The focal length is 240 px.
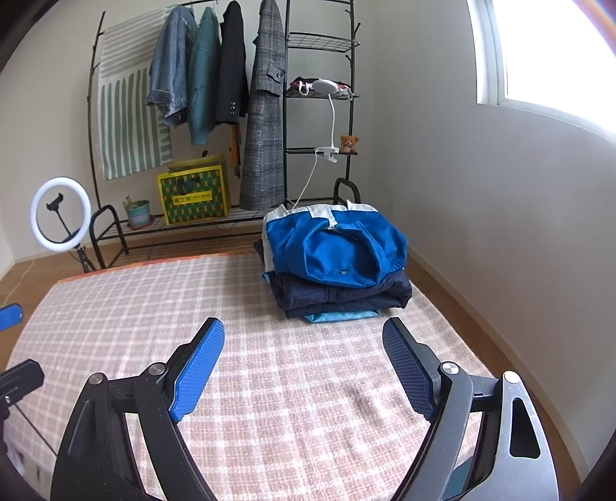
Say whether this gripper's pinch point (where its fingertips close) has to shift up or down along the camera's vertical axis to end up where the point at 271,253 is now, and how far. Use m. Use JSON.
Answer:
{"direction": "up", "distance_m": 0.044}

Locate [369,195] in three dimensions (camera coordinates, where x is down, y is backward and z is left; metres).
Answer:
(-0.448, -1.625, -0.472)

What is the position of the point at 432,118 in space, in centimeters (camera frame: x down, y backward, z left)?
(-69.2, -89.6, -63.5)

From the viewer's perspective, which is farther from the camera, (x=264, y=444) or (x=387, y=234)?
(x=387, y=234)

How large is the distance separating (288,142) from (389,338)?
1.432 metres

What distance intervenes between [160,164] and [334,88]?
85.2 cm

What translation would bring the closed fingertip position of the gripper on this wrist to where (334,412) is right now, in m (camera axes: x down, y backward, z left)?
(0.168, -0.133, -0.039)

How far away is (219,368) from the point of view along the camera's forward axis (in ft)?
1.035

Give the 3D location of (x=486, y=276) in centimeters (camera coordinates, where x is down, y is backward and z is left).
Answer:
(7.7, -76.3, -75.0)

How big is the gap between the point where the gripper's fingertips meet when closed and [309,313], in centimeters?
28.2

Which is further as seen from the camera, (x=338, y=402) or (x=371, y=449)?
(x=338, y=402)

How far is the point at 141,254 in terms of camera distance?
1.210 metres

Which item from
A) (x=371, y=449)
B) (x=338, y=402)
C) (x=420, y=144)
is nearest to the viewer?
(x=371, y=449)

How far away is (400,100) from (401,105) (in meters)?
0.033

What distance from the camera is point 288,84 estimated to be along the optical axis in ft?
3.647

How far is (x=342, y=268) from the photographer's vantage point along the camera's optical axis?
0.392 metres

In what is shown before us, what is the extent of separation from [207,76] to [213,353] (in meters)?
0.943

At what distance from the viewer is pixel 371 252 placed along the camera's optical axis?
398 millimetres

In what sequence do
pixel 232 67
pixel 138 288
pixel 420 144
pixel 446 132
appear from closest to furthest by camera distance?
pixel 138 288
pixel 232 67
pixel 446 132
pixel 420 144

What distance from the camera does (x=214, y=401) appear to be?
0.869ft

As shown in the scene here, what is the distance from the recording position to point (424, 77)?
83.5 centimetres

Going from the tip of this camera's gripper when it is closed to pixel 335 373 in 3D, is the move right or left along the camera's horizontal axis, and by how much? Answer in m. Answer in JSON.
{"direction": "right", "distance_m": 0.044}

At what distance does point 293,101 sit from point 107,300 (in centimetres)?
135.8

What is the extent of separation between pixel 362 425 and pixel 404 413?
0.062 meters

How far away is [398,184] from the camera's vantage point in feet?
4.228

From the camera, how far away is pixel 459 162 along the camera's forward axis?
2.670 feet

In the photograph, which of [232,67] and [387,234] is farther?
[232,67]
